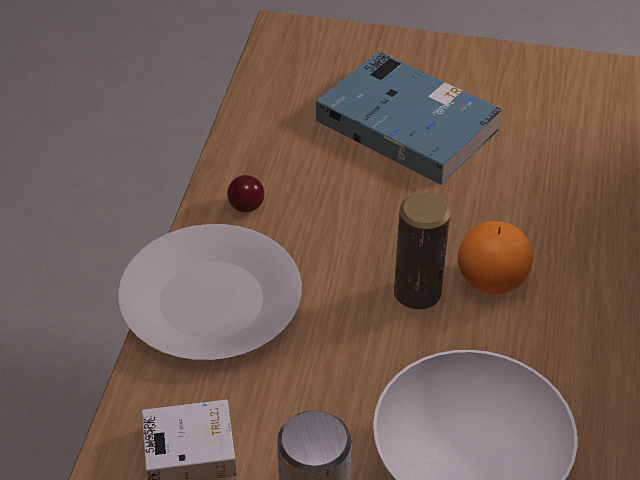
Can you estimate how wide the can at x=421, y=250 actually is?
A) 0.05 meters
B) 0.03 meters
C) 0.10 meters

A)

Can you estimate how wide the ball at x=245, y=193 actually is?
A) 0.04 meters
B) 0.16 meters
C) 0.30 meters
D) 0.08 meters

A)

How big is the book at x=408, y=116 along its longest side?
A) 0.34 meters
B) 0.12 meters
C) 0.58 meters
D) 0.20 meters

D)

